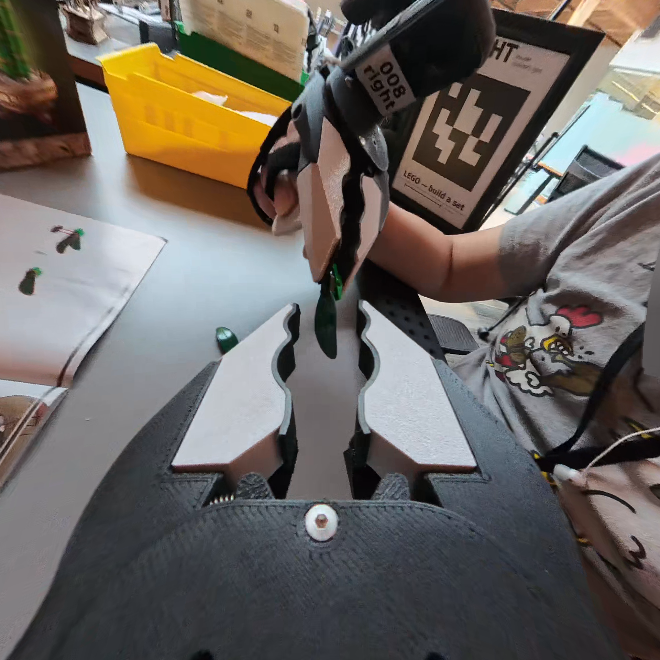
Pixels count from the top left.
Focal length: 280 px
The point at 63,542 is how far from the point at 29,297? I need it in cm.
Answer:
18.1 cm
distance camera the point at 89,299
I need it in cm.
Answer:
23.4 cm
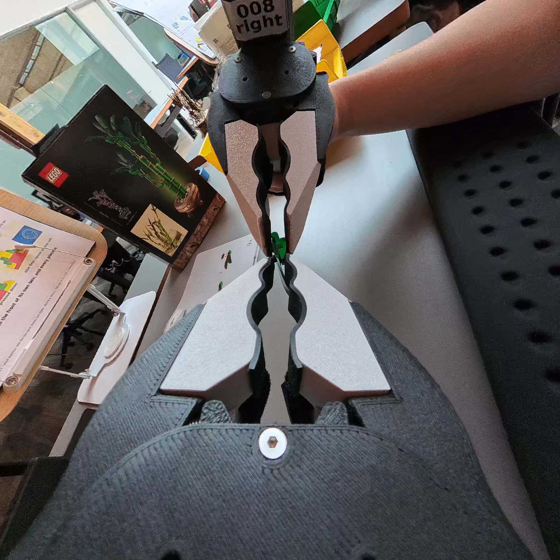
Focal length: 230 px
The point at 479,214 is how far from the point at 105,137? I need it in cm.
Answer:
51.2 cm
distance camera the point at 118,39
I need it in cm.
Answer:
477.7 cm
